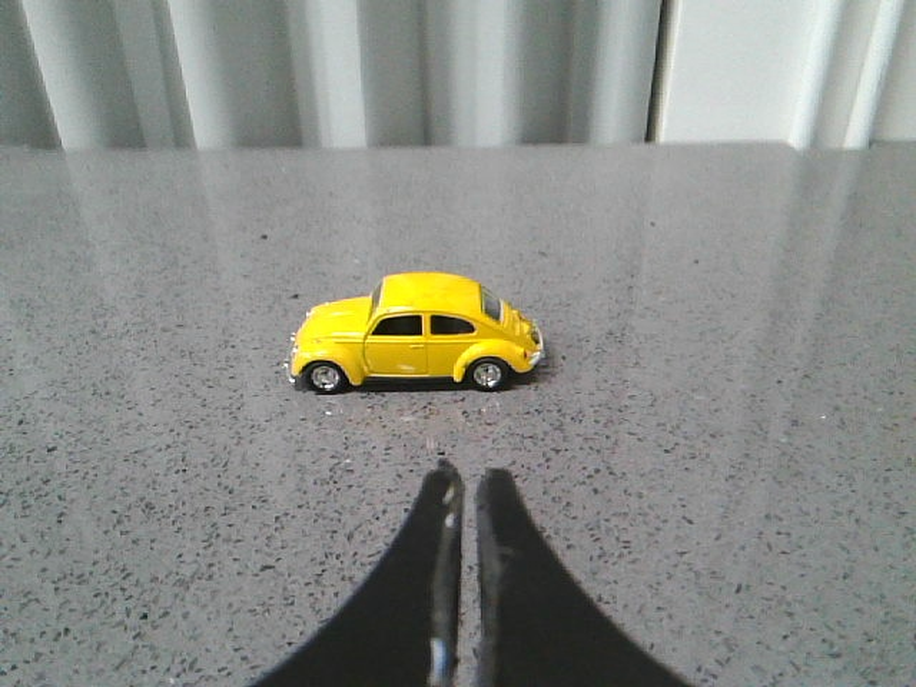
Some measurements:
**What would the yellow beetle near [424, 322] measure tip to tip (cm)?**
It comes to about 10.6 cm.

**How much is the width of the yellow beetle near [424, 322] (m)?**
Probably around 0.047 m.

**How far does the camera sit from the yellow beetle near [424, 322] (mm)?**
287 mm.

